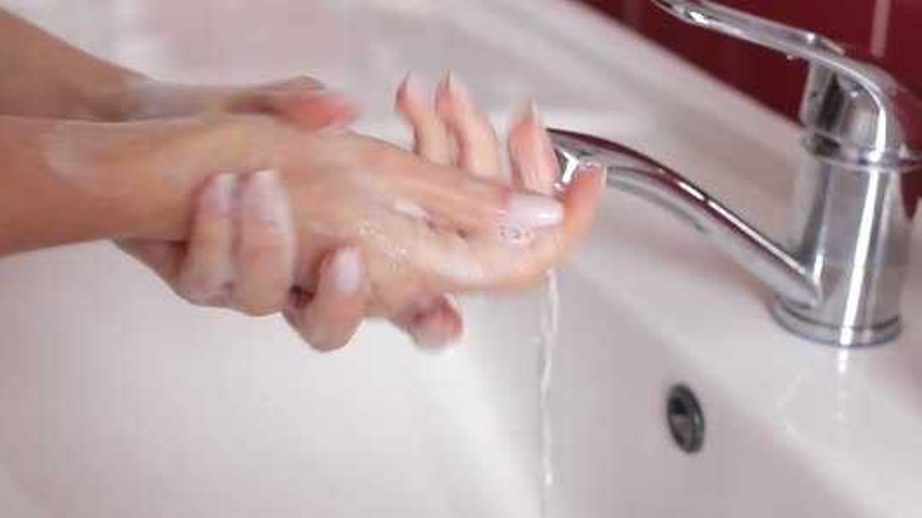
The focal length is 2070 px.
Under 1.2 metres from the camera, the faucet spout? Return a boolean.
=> true
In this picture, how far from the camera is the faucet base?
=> 0.808 metres
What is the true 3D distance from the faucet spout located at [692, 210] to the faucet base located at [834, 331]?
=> 0.076 metres
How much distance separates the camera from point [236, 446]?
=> 0.926 metres
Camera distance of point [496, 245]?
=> 0.703 metres
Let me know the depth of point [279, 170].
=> 0.695 metres
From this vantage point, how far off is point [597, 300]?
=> 0.874 metres
